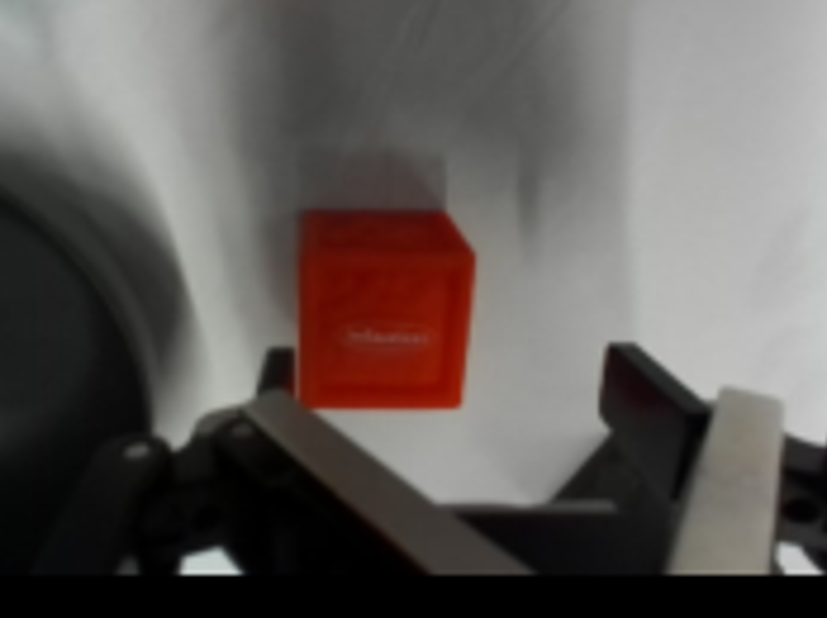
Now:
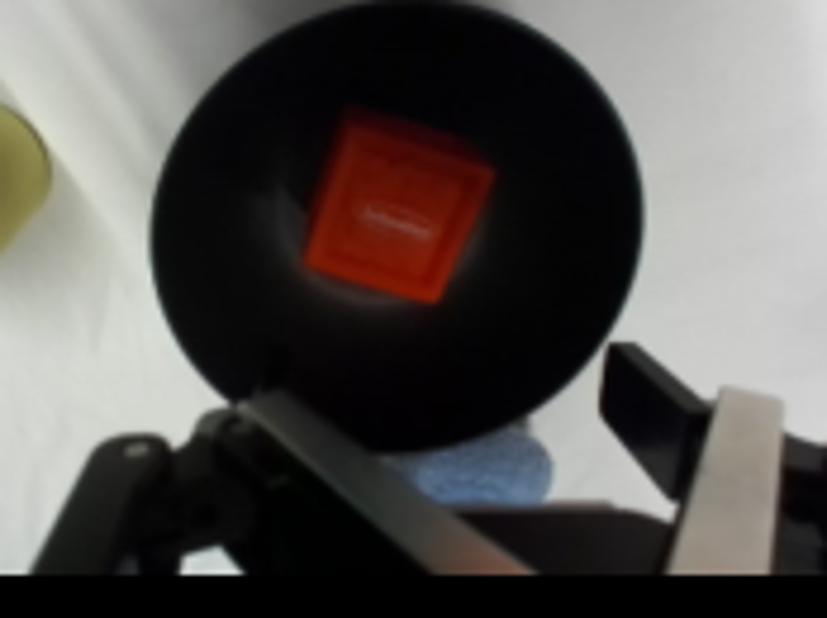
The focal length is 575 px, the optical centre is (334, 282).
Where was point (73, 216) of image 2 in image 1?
out of view
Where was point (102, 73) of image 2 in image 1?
out of view
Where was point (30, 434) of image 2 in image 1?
out of view
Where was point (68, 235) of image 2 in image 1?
out of view
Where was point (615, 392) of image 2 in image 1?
on the gripper
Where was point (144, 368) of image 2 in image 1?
out of view
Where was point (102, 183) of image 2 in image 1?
out of view
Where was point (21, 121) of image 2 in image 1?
out of view
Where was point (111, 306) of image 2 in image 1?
out of view
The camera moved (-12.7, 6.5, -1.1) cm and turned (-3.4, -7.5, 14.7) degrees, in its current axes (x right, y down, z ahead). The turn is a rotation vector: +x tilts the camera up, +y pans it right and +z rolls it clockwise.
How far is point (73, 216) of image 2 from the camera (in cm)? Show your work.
Same point in image 1: out of view, so can't triangulate
Estimated depth ~ 26.7 cm
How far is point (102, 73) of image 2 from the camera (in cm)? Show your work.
Same point in image 1: out of view, so can't triangulate
Estimated depth ~ 24.1 cm
